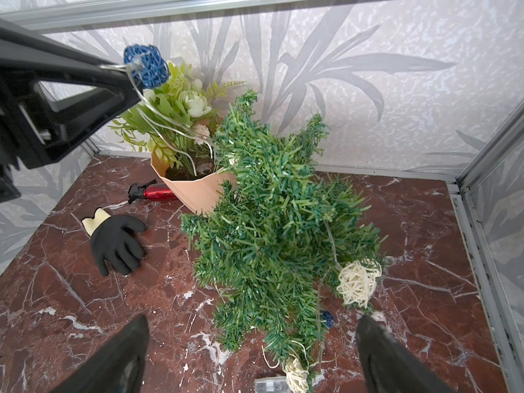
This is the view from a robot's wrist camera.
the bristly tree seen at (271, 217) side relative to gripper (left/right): right
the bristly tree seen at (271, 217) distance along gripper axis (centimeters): 9.9
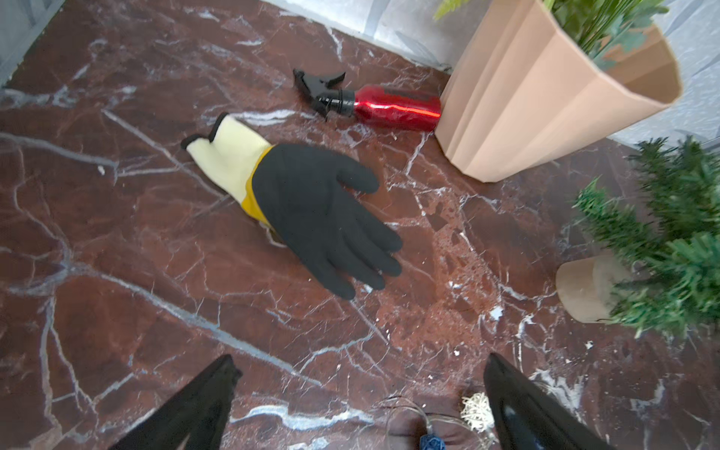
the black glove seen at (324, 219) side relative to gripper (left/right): left
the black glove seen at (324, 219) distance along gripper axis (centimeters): 16.7
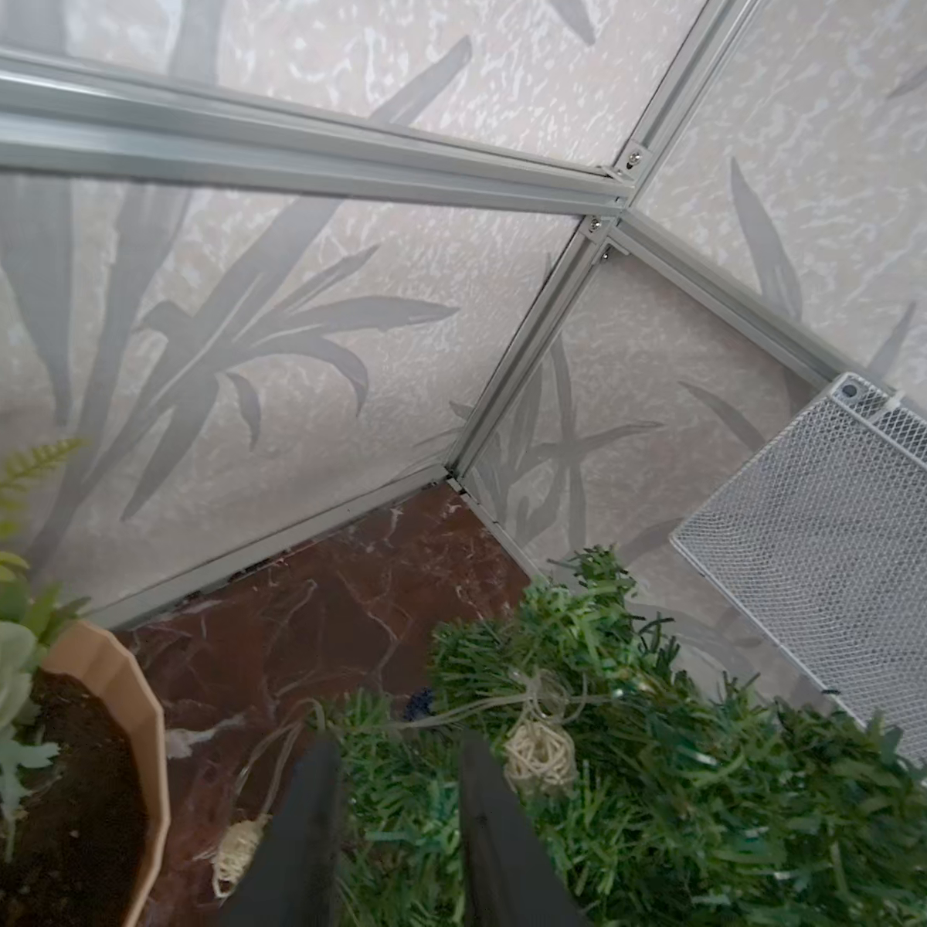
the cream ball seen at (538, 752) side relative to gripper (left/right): right
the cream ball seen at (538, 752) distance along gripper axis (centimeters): 7.3
